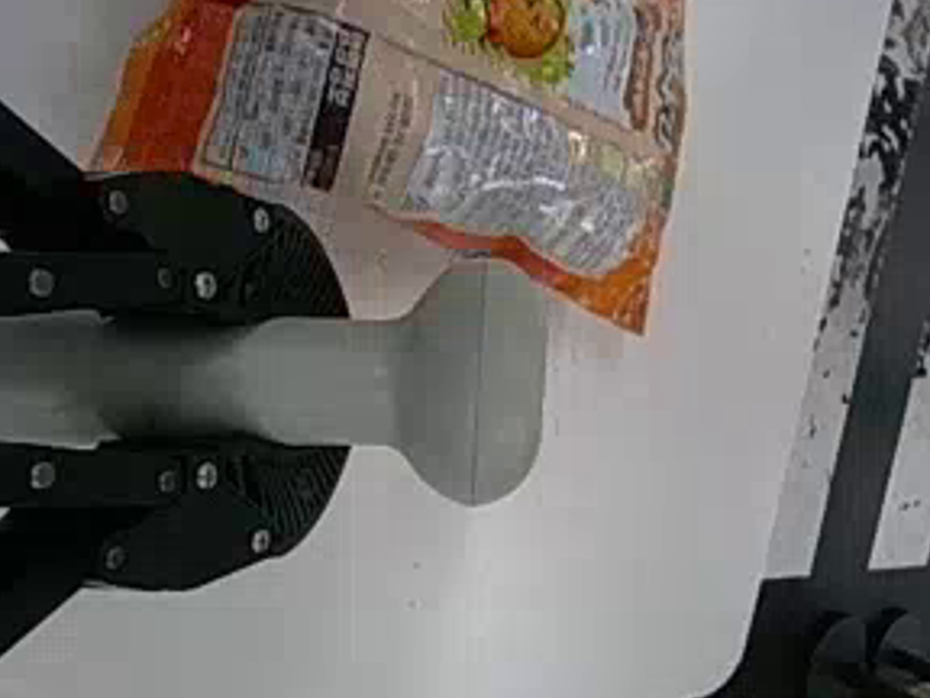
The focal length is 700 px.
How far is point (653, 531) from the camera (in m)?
0.44
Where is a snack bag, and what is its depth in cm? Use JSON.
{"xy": [276, 101], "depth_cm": 21.6}
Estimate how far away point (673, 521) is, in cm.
44.5
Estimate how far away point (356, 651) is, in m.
0.33
